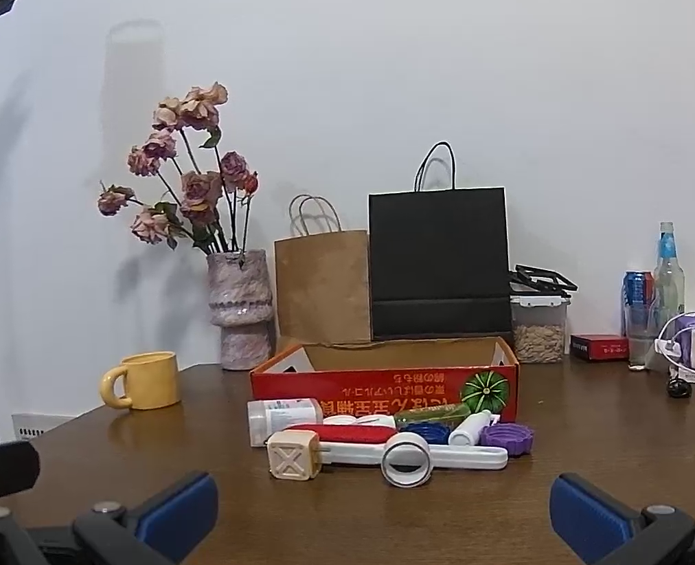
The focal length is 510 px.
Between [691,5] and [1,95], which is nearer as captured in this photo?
[691,5]

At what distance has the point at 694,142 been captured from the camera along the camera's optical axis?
87.6 centimetres

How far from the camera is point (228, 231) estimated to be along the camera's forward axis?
1066 mm

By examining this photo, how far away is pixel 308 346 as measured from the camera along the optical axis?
84.7 centimetres

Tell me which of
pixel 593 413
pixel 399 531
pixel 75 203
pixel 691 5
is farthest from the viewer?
pixel 75 203

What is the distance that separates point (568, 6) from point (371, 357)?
2.832ft

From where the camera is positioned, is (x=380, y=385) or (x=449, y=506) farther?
(x=380, y=385)

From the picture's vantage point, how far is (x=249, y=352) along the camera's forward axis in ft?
3.348

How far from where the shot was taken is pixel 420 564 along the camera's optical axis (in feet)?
0.978

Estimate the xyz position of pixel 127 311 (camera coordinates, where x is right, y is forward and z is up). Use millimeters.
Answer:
(-557, 1210, -58)

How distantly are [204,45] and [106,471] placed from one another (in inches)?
39.89

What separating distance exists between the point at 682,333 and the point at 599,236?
31.0 centimetres

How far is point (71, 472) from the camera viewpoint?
495 mm

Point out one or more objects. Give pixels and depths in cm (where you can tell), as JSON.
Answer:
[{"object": "shallow red cardboard box", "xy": [384, 385], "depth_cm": 59.5}, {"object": "beige cube plug", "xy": [293, 456], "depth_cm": 45.5}, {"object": "white tape ring", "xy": [404, 460]}, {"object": "white bottle", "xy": [282, 417]}, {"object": "yellow mug", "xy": [148, 379], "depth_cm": 74.8}]

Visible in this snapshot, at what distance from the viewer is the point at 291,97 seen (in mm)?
1081

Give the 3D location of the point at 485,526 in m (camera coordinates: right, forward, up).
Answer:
(0.101, 0.338, -0.179)

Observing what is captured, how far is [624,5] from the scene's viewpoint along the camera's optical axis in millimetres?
896

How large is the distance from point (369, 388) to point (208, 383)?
440mm
